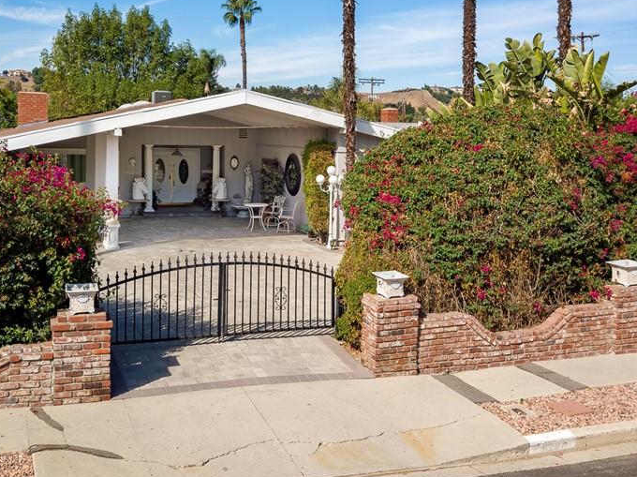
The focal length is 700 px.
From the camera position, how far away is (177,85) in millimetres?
45451

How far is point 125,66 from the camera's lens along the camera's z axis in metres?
46.1

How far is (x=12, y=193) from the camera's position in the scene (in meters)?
6.93

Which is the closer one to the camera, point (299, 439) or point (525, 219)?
point (299, 439)

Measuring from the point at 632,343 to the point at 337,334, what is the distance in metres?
3.86

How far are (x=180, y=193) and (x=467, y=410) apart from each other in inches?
696

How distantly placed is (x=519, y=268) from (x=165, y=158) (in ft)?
52.8

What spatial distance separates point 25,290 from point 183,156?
54.0 feet

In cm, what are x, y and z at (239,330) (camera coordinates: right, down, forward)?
(-109, 126, 960)

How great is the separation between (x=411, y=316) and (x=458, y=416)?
132cm

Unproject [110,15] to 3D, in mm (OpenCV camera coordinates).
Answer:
(-14019, -14992, 45258)

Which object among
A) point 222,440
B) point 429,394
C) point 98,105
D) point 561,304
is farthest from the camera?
point 98,105

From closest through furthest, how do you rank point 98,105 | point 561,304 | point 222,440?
1. point 222,440
2. point 561,304
3. point 98,105

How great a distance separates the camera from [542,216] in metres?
8.92

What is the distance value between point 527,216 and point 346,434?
12.8ft

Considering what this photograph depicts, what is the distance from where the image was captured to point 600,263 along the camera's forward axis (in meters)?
9.78

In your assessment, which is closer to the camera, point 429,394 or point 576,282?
point 429,394

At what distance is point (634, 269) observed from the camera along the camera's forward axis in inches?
366

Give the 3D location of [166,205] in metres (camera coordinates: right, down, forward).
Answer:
(-5.18, -1.12, 23.37)

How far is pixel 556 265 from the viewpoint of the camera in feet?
30.4

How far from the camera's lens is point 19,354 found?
264 inches

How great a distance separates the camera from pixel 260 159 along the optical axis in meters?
23.0

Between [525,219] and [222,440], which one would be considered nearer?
[222,440]
